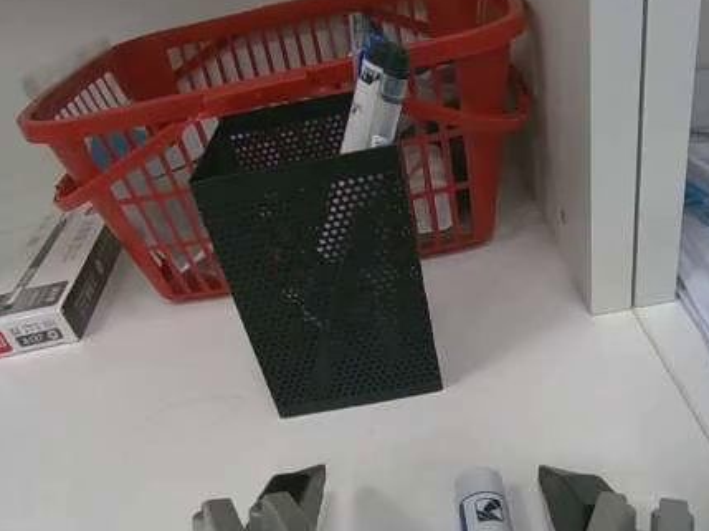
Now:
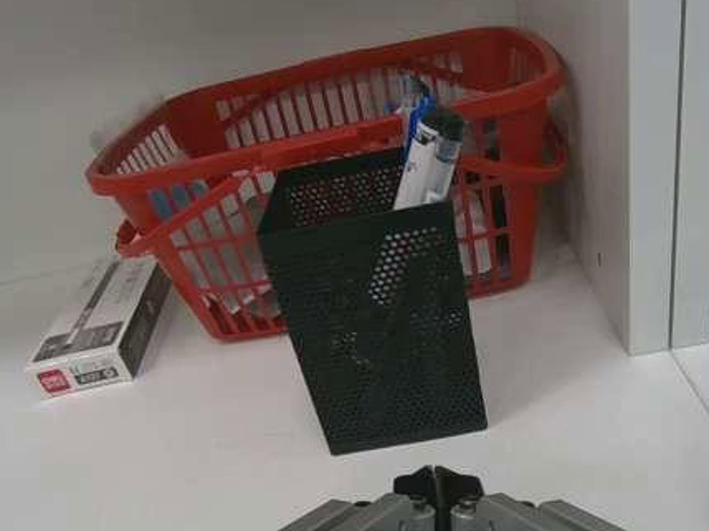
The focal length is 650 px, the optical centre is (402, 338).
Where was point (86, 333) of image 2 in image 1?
[29, 292]
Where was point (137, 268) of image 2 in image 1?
[86, 227]
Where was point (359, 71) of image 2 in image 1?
[318, 18]
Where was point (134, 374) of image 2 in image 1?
[80, 336]
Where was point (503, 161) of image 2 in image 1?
[463, 110]
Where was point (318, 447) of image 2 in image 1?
[266, 409]
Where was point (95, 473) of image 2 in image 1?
[34, 439]
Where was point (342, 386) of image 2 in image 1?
[289, 345]
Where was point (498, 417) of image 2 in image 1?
[455, 378]
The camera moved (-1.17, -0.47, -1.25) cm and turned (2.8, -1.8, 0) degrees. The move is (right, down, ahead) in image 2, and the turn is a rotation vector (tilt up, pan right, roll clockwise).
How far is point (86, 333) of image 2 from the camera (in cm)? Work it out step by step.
Same point in image 1: (29, 292)
Lens distortion: small
Without the rotation = (29, 292) rotated by (-2.8, 1.8, 0) degrees = (56, 324)
Parallax in x = 56 - 86 = -30 px
Pixels from centre = 56 - 402 = -346 px
Depth = (focal length × move right - pixels from centre × move ahead) / parallax = (650 × (-1.17) - (-346) × (-1.25)) / (-30) = (-760.5 - 432.5) / (-30) = -1193 / (-30) = 39.8 cm
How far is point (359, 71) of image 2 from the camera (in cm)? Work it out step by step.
Same point in image 1: (318, 18)
Lens distortion: small
Without the rotation = (318, 18) rotated by (-2.8, 1.8, 0) degrees = (340, 58)
Parallax in x = 340 - 359 = -19 px
Pixels from centre = 340 - 402 = -62 px
Depth = (focal length × move right - pixels from centre × move ahead) / parallax = (650 × (-1.17) - (-62) × (-1.25)) / (-19) = (-760.5 - 77.5) / (-19) = -838 / (-19) = 44.1 cm
